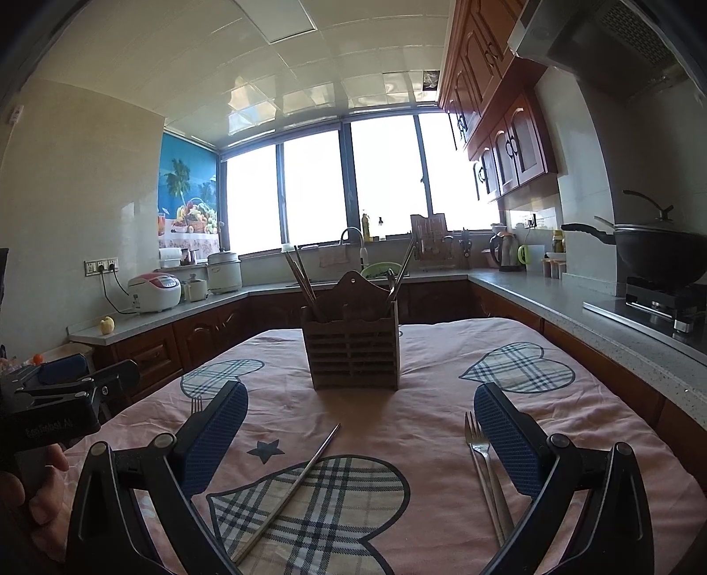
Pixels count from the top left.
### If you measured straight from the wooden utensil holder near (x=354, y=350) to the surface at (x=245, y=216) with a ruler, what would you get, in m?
2.56 metres

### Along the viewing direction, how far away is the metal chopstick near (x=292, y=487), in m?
0.22 metres

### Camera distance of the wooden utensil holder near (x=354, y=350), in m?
0.42 metres

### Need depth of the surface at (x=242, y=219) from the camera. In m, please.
2.50 metres

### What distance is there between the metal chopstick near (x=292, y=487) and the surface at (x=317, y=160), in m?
2.59 metres

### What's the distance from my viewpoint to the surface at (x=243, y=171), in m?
2.41 metres

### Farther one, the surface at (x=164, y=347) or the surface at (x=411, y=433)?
The surface at (x=164, y=347)

